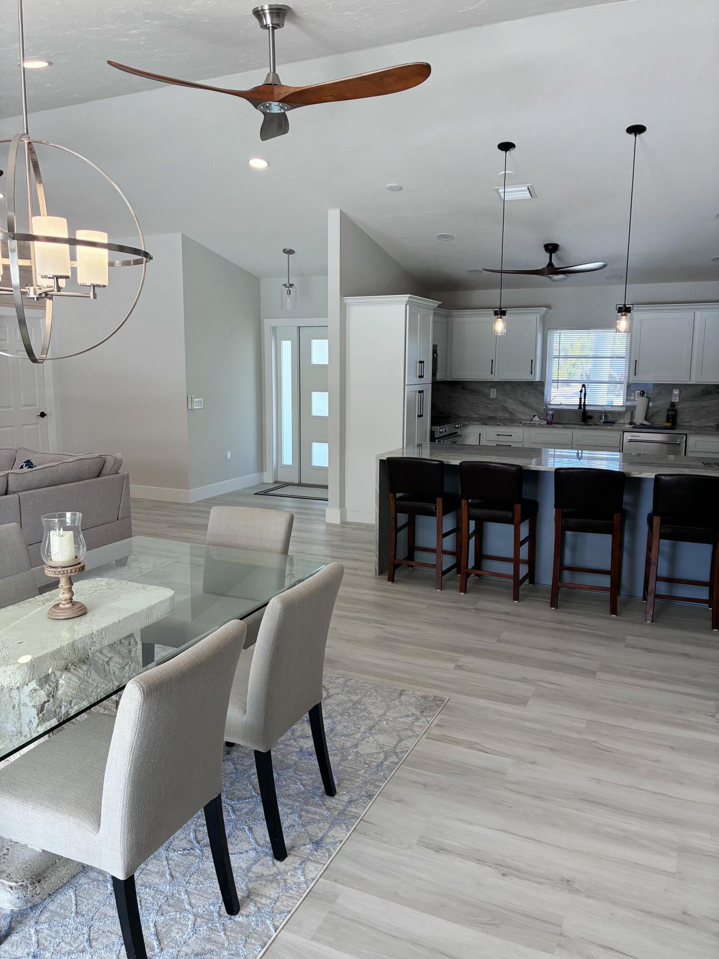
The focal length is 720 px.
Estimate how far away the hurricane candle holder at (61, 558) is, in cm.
236.5
